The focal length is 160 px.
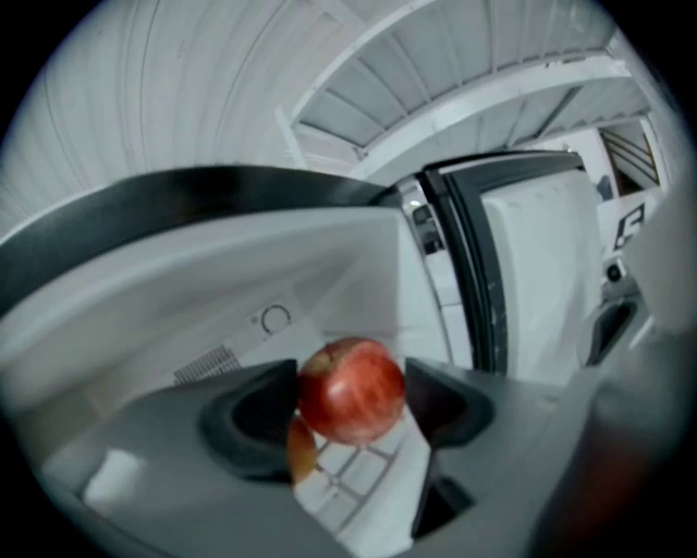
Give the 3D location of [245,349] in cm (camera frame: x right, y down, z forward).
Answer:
(-14.2, 9.7, 19.3)

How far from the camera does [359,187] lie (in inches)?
3.59

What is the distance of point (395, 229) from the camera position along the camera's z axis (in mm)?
136

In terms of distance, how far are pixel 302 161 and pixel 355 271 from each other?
0.612 meters

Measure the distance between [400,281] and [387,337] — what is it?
2.91 inches

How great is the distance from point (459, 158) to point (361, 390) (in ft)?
0.621

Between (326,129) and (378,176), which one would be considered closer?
(378,176)

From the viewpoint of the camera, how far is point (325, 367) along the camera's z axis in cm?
8.7

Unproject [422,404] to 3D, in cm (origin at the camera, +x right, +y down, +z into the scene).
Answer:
(3.7, 6.5, 6.8)

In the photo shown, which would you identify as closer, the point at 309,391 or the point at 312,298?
the point at 309,391

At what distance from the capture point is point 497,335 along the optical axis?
0.116 meters

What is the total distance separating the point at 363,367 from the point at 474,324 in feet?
0.373

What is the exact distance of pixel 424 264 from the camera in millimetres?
137

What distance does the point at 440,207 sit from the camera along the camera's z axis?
0.373ft

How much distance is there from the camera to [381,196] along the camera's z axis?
0.362 feet

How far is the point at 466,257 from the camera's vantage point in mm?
115

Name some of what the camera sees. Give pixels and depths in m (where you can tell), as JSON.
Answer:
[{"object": "small orange fruit", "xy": [298, 452]}, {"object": "round red apple", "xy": [351, 390], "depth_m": 0.079}]
